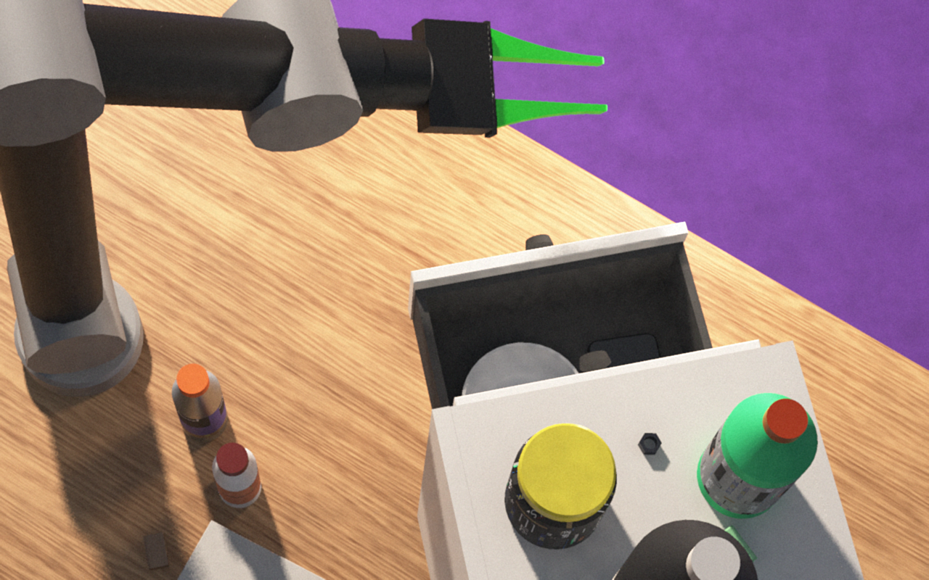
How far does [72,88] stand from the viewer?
119.0 cm

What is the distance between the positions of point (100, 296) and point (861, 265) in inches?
54.50

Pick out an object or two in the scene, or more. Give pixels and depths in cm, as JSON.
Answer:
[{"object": "bottle", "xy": [199, 403], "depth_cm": 164.4}]

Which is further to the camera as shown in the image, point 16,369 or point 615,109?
point 615,109

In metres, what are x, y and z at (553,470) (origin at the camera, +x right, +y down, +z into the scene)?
(0.066, 0.134, 1.269)

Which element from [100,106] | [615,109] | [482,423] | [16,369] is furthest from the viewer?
[615,109]

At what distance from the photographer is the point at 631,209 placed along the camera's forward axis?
6.117ft

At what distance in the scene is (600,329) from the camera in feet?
5.470

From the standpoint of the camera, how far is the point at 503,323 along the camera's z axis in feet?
5.457

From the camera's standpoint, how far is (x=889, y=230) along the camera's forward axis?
265.9 centimetres

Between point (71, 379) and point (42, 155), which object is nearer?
point (42, 155)

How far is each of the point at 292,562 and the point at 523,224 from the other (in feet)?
1.460

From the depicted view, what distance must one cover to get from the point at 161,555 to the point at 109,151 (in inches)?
17.78

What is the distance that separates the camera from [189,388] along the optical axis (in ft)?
5.320

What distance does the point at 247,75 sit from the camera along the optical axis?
134.6 cm

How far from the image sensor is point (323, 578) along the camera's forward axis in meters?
1.677

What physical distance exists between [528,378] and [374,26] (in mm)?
1223

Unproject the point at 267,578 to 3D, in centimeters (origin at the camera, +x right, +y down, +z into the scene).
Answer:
(-19.2, 28.2, 167.3)
